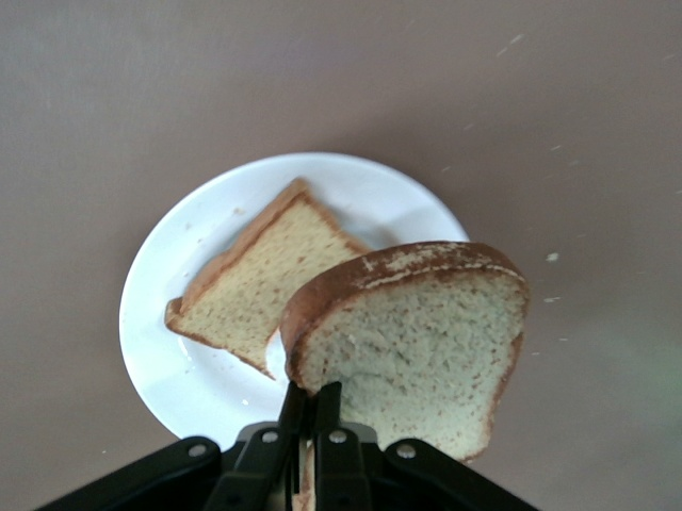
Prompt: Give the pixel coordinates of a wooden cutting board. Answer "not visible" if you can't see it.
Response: not visible

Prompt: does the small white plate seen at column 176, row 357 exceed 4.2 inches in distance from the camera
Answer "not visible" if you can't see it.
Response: yes

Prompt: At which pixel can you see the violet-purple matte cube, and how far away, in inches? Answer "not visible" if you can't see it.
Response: not visible

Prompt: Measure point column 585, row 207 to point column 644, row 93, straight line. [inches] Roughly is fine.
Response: 3 inches

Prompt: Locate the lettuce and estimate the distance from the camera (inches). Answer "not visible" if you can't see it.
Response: not visible

